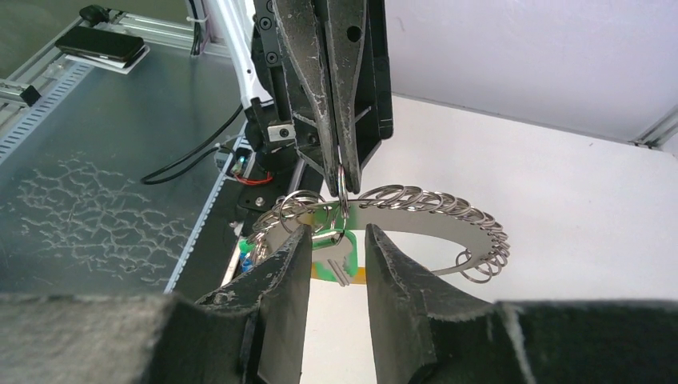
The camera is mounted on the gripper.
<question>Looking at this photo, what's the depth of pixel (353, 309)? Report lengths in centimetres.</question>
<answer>Close to 47.6 cm.</answer>
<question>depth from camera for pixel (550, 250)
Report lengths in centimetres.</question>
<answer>56.1 cm, roughly.</answer>
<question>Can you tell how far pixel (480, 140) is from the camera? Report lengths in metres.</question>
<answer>0.687 m or so.</answer>
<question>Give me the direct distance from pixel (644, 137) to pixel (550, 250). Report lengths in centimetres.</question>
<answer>Roughly 46.4 cm in a straight line.</answer>
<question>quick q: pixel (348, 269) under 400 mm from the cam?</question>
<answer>yep</answer>
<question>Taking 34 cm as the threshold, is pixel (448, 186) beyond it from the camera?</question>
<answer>yep</answer>
